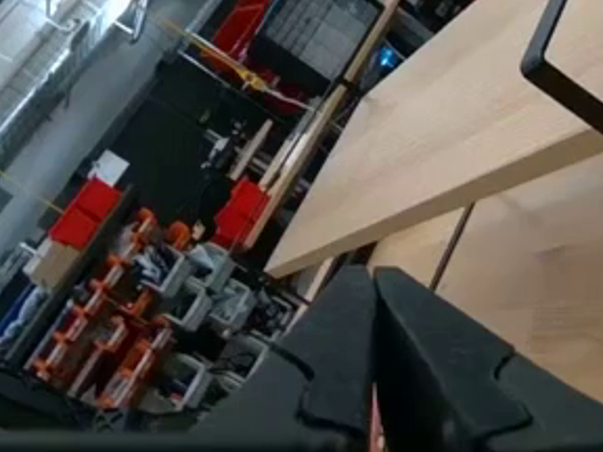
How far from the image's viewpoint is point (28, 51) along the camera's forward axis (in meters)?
3.577

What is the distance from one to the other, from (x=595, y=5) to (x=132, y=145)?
3.881 m

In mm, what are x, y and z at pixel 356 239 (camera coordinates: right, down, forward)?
(33, 7, 407)

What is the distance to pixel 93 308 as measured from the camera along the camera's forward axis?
7.330ft

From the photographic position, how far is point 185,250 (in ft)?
7.681

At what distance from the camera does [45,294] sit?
2.218 meters

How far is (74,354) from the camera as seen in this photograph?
224.7 cm

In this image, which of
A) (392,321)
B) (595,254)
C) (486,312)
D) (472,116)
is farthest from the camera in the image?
(486,312)

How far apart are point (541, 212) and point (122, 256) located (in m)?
1.886

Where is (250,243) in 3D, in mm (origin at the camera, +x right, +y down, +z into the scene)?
(-172, 56, 2293)

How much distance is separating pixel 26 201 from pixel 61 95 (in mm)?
619

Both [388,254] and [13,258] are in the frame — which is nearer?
[388,254]

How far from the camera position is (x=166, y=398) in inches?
89.43

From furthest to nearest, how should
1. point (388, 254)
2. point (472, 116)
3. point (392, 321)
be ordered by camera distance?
point (388, 254) → point (472, 116) → point (392, 321)

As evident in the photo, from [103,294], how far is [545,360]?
198.0cm

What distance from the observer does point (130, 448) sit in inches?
1.41

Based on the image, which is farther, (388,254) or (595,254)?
(388,254)

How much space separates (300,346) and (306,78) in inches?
102.17

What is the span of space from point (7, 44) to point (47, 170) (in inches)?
27.62

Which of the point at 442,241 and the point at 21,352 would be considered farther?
the point at 21,352

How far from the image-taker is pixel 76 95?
149.14 inches

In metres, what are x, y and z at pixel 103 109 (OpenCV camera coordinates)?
(-1.123, -0.662, 3.824)

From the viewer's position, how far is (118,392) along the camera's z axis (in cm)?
225.8
